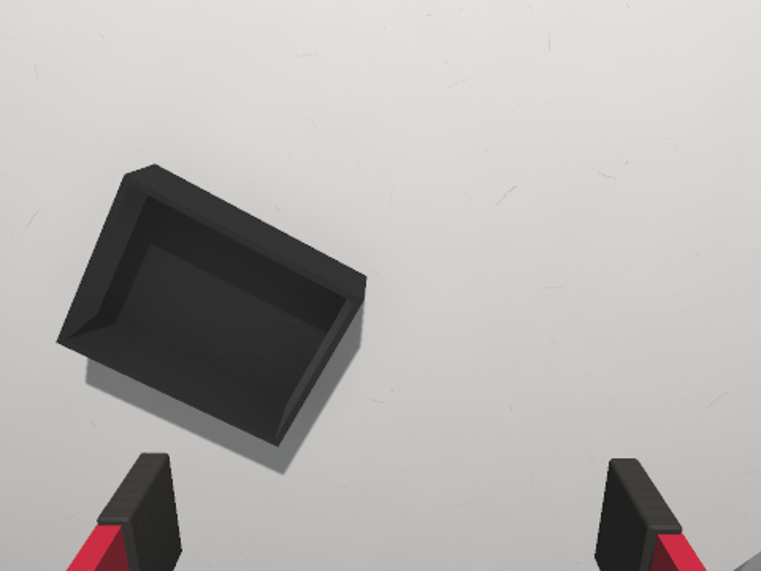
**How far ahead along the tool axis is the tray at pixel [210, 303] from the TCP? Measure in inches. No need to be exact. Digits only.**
9

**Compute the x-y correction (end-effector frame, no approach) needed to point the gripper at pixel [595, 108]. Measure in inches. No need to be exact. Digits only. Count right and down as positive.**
(+4, -3)

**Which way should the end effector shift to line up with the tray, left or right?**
left

